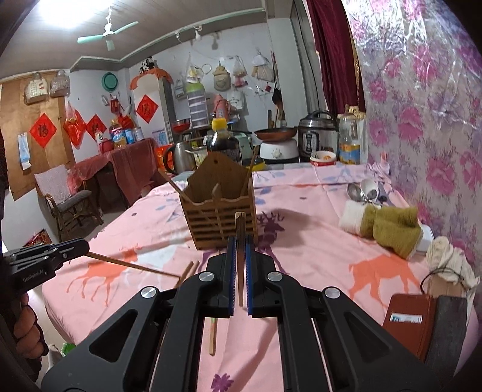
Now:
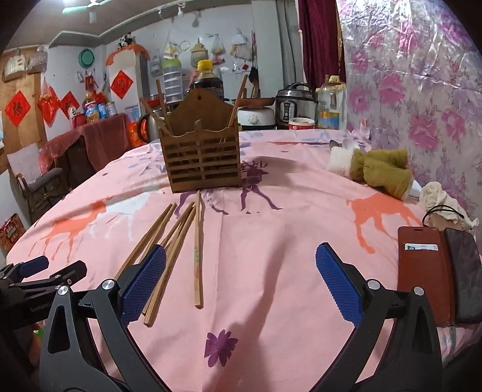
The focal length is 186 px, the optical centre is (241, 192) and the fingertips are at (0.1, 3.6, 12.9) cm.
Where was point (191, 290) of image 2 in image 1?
[208, 340]
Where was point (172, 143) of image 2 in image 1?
[192, 210]
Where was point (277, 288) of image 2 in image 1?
[269, 348]
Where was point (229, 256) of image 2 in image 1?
[238, 318]
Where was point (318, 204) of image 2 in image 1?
[322, 270]
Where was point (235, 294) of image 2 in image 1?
[238, 349]
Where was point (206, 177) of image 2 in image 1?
[225, 238]
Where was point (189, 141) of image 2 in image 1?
[209, 209]
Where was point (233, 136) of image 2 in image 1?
[248, 204]
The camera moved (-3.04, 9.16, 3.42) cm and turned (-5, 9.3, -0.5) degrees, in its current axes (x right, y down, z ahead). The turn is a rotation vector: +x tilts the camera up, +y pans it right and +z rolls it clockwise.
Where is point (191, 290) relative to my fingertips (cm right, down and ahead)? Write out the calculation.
Match in image 1: (208, 340)
Lens distortion: too large to triangulate
Depth by eye ≈ 16.8 cm
Right of the camera ≈ -5.1 cm
Down from the camera ≈ 10.1 cm
Offset = (right, down, depth) - fingertips = (-5.1, 10.1, 16.8) - (0.1, 3.6, 12.9) = (-5.2, 6.5, 3.9) cm
Between the fingers? no
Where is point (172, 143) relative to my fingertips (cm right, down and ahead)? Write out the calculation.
Match in image 1: (192, 210)
Lens distortion: too large to triangulate
Depth by eye ≈ 31.4 cm
Right of the camera ≈ -12.6 cm
Down from the camera ≈ -9.0 cm
Offset = (right, down, depth) - fingertips = (-12.6, -9.0, 31.4) - (0.1, 3.6, 12.9) = (-12.7, -12.6, 18.5) cm
Between the fingers? no
